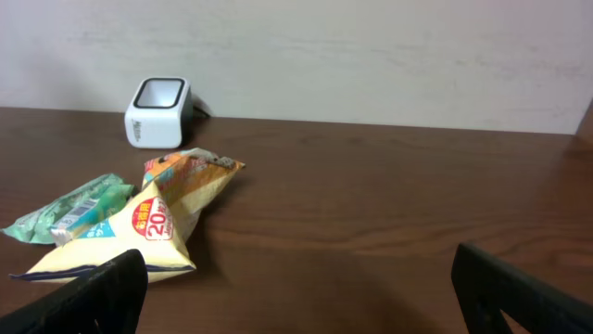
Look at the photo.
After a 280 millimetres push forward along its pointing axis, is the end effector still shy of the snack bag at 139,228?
no
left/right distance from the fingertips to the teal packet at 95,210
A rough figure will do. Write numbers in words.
one hundred ninety-two millimetres left
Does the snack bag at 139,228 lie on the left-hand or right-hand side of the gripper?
left
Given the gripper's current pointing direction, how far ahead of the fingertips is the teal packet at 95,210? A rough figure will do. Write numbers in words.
one hundred seventy-one millimetres
